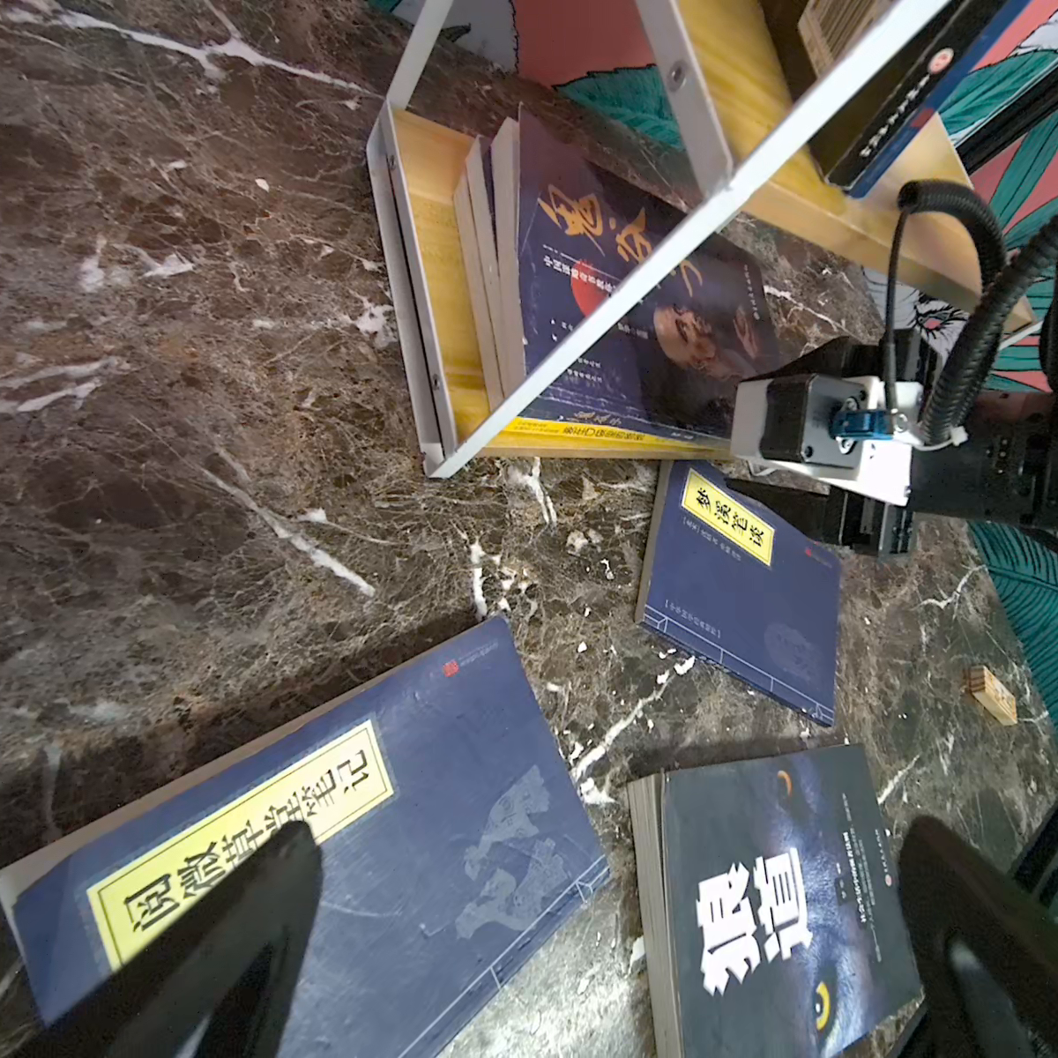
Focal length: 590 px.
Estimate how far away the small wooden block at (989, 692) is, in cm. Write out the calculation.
Real size: about 7.3 cm
Edges: (966, 669), (1017, 720)
Apparent size = sqrt((1017 - 966)^2 + (720 - 669)^2) = 72 px
Depth = focal length * real size / apparent size = 590 * 7.3 / 72 = 59.8 cm
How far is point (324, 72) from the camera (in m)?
0.362
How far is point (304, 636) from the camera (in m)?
0.254
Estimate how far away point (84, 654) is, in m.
0.209
